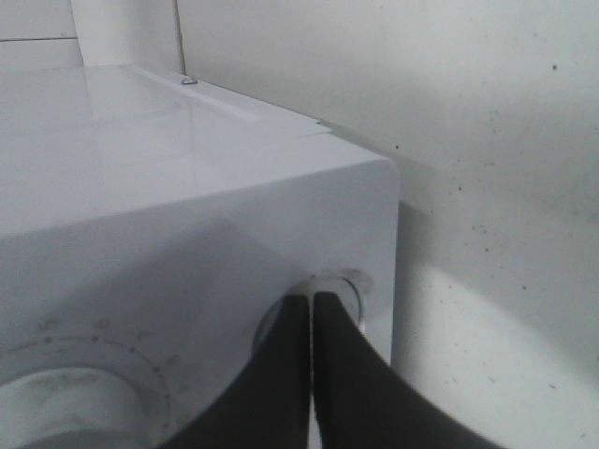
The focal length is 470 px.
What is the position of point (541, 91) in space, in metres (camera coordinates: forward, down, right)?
(0.104, -0.026, 0.053)

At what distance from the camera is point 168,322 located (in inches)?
3.97

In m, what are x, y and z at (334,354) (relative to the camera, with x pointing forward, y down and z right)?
(0.087, 0.027, 0.007)

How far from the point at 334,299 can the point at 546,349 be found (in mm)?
53

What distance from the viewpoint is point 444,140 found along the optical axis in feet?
0.430

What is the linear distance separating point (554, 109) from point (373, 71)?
63 mm

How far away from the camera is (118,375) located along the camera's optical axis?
9.8 cm

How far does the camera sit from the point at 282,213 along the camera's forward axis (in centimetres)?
10.8

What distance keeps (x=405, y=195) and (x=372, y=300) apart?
0.038 meters

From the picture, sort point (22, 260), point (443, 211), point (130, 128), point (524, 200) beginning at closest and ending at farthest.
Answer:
point (22, 260), point (524, 200), point (443, 211), point (130, 128)

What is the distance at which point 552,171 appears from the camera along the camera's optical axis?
0.344ft

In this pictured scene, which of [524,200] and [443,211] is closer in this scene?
[524,200]

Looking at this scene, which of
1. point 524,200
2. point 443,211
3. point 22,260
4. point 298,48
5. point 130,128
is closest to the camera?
point 22,260

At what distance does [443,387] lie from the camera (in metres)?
0.149

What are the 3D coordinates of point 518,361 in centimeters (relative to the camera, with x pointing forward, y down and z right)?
(12.2, 4.0, 5.7)

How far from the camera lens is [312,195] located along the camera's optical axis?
0.366 feet

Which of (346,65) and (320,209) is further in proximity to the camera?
(346,65)

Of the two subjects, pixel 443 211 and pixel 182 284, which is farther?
pixel 443 211

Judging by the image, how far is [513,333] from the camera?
0.122 meters

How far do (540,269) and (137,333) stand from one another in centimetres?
9.2

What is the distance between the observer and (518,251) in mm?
116

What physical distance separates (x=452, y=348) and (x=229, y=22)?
192 mm
